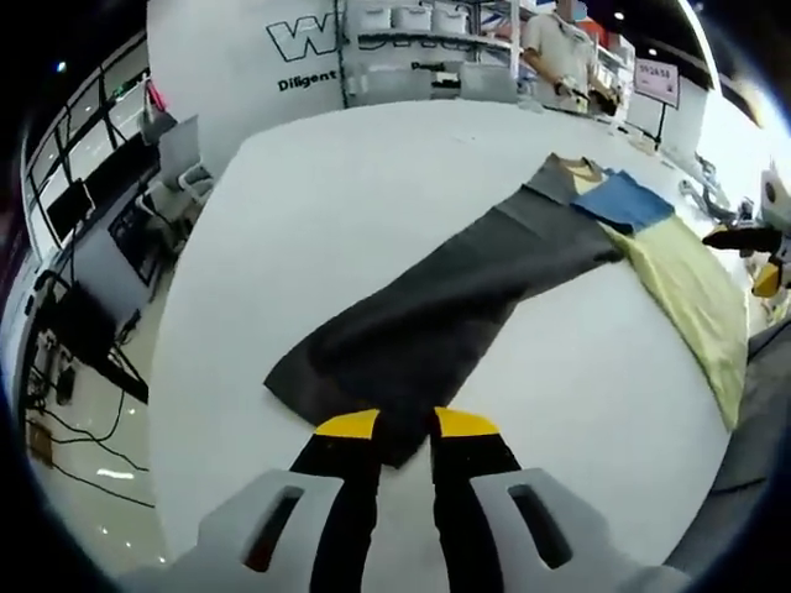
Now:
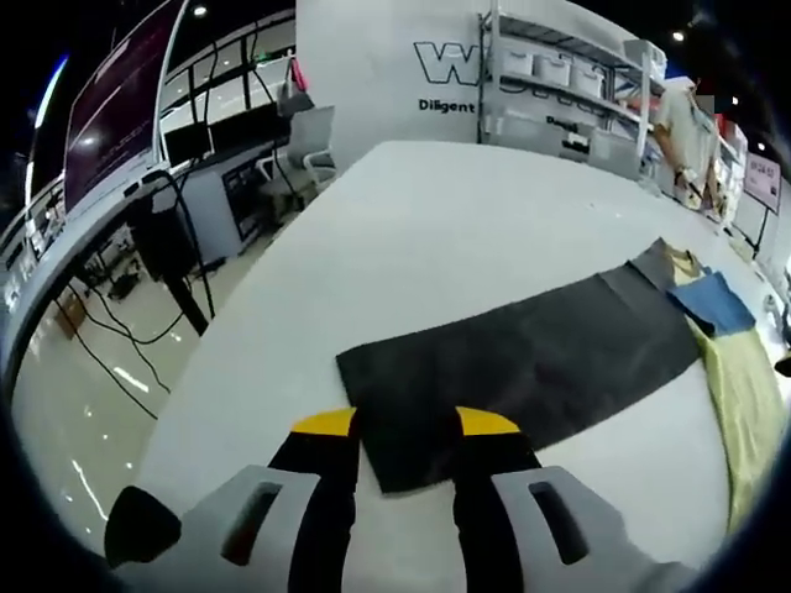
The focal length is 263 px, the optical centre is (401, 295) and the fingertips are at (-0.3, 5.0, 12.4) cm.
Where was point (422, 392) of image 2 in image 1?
[355, 384]
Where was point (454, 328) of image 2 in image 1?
[361, 306]
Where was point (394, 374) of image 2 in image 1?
[325, 377]
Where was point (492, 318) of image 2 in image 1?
[397, 287]
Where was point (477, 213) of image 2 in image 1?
[358, 181]
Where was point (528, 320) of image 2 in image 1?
[432, 276]
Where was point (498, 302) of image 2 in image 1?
[401, 270]
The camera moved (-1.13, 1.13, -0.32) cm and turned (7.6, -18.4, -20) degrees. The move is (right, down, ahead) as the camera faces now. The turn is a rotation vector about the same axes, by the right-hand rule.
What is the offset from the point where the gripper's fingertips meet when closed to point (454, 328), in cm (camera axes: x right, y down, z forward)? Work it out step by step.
Match in image 1: (361, 306)
Lens distortion: small
Without the rotation = (361, 306) rotated by (-7.6, 18.4, 20) degrees = (437, 341)
Disparity in x = 437 - 454 = -17 px
Pixels from centre = 437 - 401 = 36 px
Depth = (focal length * move right - pixels from centre * move ahead) / disparity = (263 * (-1.13) - 36 * (-0.32)) / (-17) = (-297.19 - (-11.52)) / (-17) = -285.67 / (-17) = 16.8 cm
Right of the camera = (x - centre x) * depth / focal length = (454 - 401) * 16.8 / 263 = 3.4 cm
Down from the camera = (y - centre y) * depth / focal length = (328 - 295) * 16.8 / 263 = 2.1 cm
From the fingertips = (right, down, depth) - fingertips = (3.4, 2.1, 16.8) - (-0.3, 5.0, 12.4) = (3.7, -2.9, 4.4) cm
Would the fingertips close on that exact spot? no
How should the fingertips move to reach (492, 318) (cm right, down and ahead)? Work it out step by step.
Match in image 1: (397, 287)
Lens distortion: too large to triangulate
Depth ~ 17.8 cm
Right of the camera ~ 6.4 cm
Down from the camera ~ 1.6 cm
From the fingertips = (right, down, depth) - fingertips = (6.4, 1.6, 17.8) - (-0.3, 5.0, 12.4) = (6.7, -3.4, 5.4) cm
Would the fingertips close on that exact spot? no
